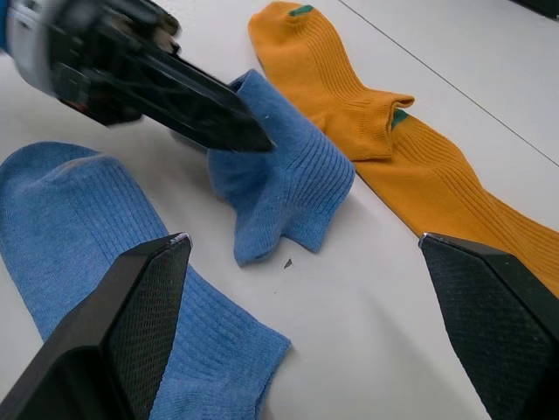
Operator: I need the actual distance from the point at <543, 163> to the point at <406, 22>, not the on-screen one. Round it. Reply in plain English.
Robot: Approximately 0.20 meters.
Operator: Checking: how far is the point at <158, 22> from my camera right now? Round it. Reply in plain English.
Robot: Estimated at 0.16 meters.
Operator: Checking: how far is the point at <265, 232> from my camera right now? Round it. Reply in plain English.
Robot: Its depth is about 0.19 meters.
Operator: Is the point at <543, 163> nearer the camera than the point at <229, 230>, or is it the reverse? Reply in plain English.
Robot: The point at <229, 230>, it seems.
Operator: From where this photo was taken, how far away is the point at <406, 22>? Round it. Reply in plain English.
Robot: That's 0.36 meters.
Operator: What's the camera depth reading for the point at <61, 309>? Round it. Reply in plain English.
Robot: That's 0.16 meters.
